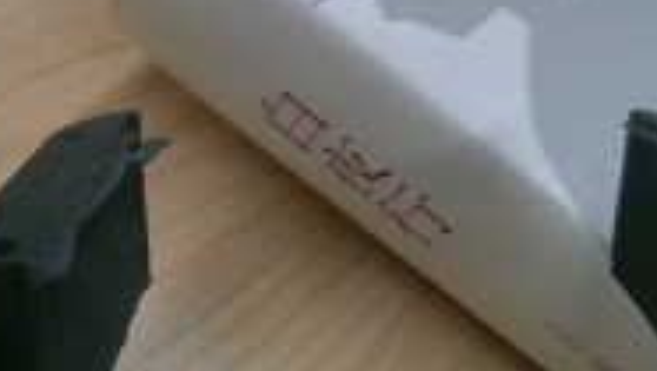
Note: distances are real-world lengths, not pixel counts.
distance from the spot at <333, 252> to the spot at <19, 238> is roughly 0.10 metres
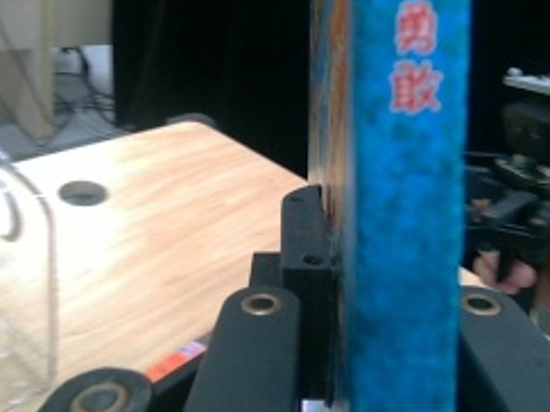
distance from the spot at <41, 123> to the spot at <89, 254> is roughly 1.42 metres
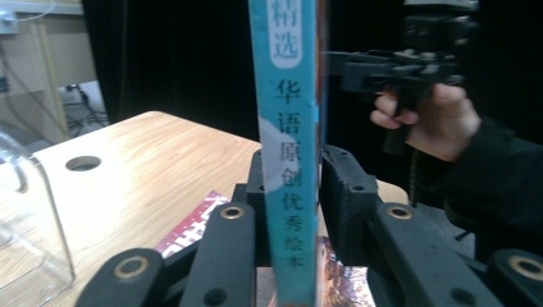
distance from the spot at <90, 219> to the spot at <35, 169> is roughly 0.16 metres
